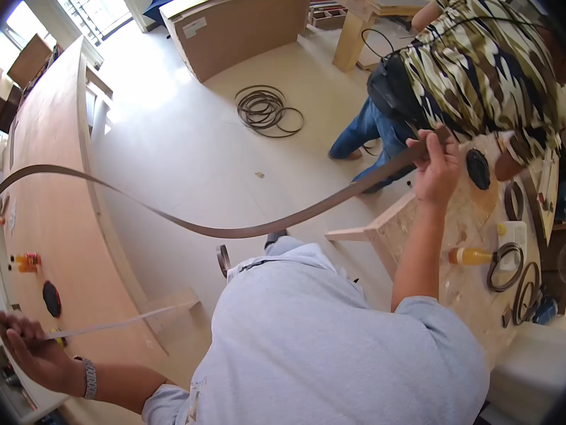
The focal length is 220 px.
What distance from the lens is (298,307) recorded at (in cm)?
27.2

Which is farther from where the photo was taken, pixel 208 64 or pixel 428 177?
pixel 208 64

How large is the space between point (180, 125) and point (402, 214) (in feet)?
5.03

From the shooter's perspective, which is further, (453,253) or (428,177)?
(453,253)

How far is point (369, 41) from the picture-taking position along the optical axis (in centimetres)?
123.7

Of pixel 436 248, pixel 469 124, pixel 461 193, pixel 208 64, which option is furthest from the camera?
pixel 208 64

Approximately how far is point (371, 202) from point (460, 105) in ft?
3.42

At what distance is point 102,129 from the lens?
150.9cm

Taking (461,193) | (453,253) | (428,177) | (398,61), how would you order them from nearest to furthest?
(428,177) → (398,61) → (453,253) → (461,193)

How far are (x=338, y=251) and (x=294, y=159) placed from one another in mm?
662

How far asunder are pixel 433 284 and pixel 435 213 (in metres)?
0.14

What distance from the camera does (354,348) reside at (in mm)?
186

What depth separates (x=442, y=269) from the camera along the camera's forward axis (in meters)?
0.57

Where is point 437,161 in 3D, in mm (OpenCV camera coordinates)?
(235, -78, 264)

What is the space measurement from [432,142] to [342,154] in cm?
100.4

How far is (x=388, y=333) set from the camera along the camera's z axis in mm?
193

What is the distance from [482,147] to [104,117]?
2.94 metres

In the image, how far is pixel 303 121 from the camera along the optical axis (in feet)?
4.74

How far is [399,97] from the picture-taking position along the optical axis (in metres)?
0.50

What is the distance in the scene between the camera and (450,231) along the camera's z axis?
1.933 ft

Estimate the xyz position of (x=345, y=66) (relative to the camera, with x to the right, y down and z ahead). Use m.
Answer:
(0.530, -1.243, 1.494)

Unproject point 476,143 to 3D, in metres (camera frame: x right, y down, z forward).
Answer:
(0.853, -0.308, 0.638)

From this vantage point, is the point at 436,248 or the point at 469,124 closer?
the point at 436,248
